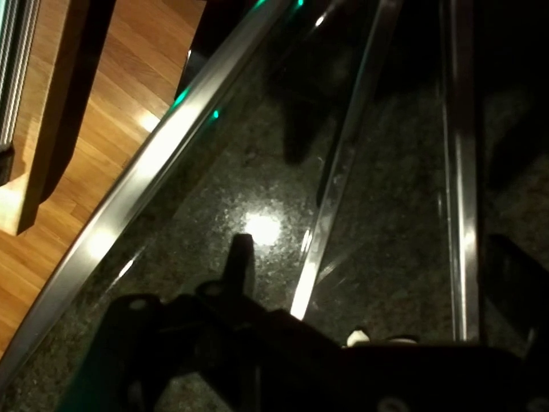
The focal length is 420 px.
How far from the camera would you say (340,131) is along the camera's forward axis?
184mm

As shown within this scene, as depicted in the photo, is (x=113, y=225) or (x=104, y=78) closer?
(x=113, y=225)

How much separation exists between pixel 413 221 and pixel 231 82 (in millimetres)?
106

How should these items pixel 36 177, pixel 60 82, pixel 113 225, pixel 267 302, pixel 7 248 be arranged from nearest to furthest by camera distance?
pixel 267 302, pixel 113 225, pixel 60 82, pixel 36 177, pixel 7 248

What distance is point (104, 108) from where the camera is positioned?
1226 millimetres

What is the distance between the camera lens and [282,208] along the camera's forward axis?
8.05 inches

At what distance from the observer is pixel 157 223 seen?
220 millimetres

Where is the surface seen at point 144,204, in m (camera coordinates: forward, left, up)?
(0.220, 0.067, 0.001)

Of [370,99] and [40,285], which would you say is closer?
[370,99]

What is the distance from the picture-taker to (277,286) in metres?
0.225

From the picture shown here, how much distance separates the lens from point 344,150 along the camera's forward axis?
0.616 feet

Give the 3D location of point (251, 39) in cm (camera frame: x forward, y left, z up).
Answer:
(19.9, 1.1, 7.8)

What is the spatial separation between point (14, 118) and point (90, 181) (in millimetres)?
1016

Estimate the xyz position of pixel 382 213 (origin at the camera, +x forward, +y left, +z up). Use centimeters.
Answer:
(19.7, -5.1, -0.3)

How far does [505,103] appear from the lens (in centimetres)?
16.8

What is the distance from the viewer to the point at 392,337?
225 mm

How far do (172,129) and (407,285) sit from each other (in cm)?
15.6

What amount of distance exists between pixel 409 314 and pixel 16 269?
1.683 metres

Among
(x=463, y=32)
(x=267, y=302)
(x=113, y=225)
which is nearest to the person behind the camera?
(x=463, y=32)

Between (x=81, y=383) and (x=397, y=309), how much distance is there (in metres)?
0.170

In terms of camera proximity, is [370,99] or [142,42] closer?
[370,99]

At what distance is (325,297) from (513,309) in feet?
0.335

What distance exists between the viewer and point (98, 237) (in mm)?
280
